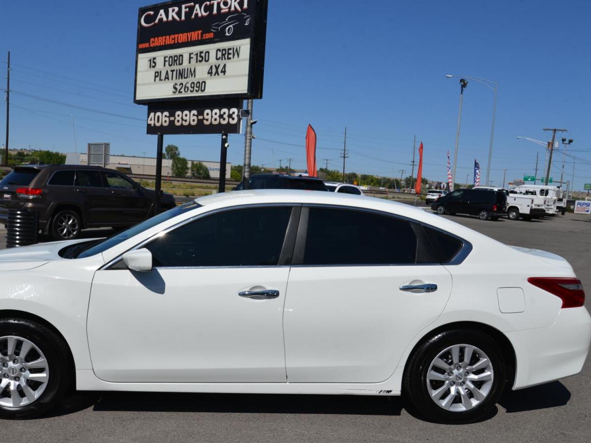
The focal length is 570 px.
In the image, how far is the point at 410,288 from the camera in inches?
157

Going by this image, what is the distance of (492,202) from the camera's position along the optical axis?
34.4 metres

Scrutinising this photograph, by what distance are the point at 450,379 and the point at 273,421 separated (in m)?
1.29

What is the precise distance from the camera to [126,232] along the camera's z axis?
444 centimetres

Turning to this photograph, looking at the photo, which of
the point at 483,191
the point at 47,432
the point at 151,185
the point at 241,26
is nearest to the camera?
the point at 47,432

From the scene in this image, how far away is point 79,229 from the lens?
13339 millimetres

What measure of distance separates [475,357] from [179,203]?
2900 centimetres

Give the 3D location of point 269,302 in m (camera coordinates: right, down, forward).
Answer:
(-0.18, 0.54, 3.81)

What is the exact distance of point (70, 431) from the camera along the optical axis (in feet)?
12.0

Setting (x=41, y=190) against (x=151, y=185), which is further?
(x=151, y=185)

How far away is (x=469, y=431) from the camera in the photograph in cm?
407

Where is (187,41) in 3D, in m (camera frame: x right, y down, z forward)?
(-2.44, -4.06, 12.83)

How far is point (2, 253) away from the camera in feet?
14.1

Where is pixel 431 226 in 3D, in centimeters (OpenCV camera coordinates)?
(99, 4, 424)

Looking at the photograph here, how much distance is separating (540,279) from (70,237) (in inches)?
436

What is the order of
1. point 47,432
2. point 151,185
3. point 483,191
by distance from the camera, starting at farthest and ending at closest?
point 151,185
point 483,191
point 47,432

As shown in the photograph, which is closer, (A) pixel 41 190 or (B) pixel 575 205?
(A) pixel 41 190

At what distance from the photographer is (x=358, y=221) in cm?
416

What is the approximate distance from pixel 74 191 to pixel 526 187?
38.6 meters

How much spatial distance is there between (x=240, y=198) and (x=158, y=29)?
10.4 m

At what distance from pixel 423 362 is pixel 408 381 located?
0.18 meters

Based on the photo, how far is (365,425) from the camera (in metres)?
4.07
